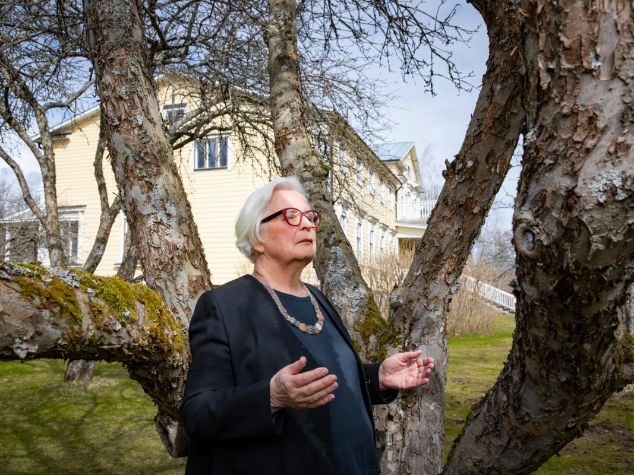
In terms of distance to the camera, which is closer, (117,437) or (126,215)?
(126,215)

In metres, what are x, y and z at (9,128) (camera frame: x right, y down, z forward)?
(-4.77, -1.69, 7.80)

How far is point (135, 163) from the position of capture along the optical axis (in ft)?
7.19

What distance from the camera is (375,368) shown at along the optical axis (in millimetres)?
2141

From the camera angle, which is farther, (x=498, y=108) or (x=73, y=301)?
(x=498, y=108)

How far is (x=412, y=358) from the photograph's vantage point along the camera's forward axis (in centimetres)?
207

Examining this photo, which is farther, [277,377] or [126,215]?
[126,215]

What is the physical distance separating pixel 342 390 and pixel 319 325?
263 millimetres

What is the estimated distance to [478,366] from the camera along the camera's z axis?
10272mm

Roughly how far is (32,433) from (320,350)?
5.87 m

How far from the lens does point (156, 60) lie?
7.41 meters

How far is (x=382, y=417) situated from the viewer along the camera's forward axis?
242cm

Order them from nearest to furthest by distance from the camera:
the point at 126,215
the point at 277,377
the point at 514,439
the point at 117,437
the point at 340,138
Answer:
the point at 277,377 → the point at 514,439 → the point at 126,215 → the point at 117,437 → the point at 340,138

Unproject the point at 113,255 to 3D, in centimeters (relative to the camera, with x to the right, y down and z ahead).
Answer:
(-750, 67, 1862)

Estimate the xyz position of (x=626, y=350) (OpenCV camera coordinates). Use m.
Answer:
(1.15, 0.42, 1.91)

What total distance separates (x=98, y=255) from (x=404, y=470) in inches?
257

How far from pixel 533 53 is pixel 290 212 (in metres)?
1.12

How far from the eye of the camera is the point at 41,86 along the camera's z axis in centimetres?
674

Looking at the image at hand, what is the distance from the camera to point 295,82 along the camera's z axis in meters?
3.38

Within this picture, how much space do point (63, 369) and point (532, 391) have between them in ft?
35.3

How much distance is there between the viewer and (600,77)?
1.08m

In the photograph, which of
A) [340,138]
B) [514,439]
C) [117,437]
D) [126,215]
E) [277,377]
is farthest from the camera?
[340,138]

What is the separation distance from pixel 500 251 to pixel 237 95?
8723 millimetres
